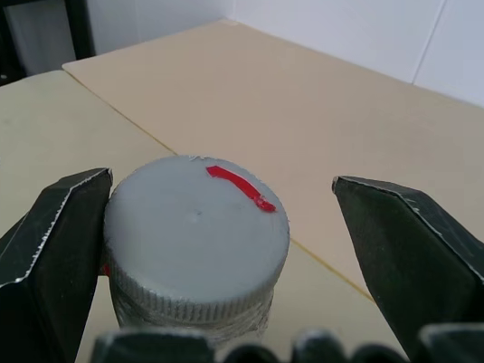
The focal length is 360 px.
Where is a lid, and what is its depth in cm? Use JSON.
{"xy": [196, 227], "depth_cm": 8.1}
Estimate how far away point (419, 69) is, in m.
0.600
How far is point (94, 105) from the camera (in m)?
0.509
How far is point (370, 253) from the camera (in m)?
0.082
